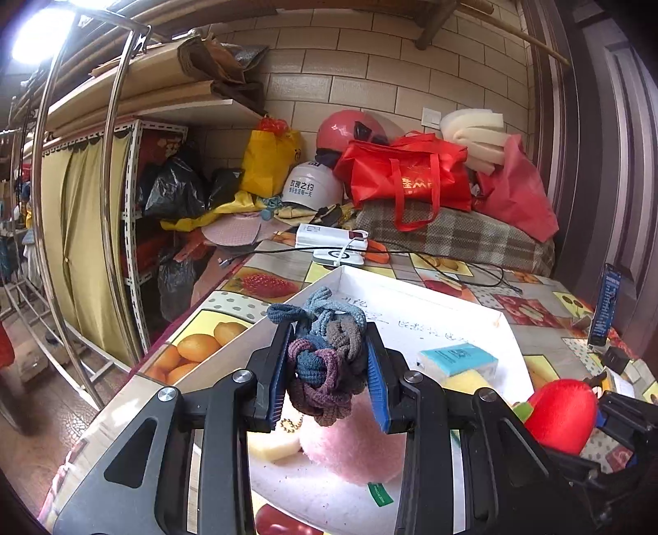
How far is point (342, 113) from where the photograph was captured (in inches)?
28.97

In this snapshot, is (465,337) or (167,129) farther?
(167,129)

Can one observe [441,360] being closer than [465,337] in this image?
Yes

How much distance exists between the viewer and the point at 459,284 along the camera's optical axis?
1.534ft

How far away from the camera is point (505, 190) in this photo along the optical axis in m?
0.620

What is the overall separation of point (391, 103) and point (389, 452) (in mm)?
1108

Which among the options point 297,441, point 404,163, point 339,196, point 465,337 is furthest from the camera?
point 339,196

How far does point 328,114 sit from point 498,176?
0.698 metres

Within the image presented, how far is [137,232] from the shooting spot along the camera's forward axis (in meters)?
0.710

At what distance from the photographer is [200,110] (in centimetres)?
58.0

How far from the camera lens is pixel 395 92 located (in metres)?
0.836

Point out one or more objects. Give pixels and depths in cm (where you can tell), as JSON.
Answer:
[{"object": "black cable", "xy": [333, 247]}, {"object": "phone", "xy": [607, 309]}, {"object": "pink plush ball", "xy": [354, 445], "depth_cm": 10.5}, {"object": "white tray", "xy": [411, 296], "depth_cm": 32.8}]

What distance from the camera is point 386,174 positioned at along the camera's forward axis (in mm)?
648

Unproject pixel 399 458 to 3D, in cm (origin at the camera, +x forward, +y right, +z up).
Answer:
(10.6, 4.0, -10.4)

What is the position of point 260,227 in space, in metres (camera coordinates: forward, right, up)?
(0.724, -0.193, 0.124)

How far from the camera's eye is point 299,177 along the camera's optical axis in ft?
2.586

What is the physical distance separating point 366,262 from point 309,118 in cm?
74.6

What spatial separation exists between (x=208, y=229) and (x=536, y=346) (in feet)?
3.048
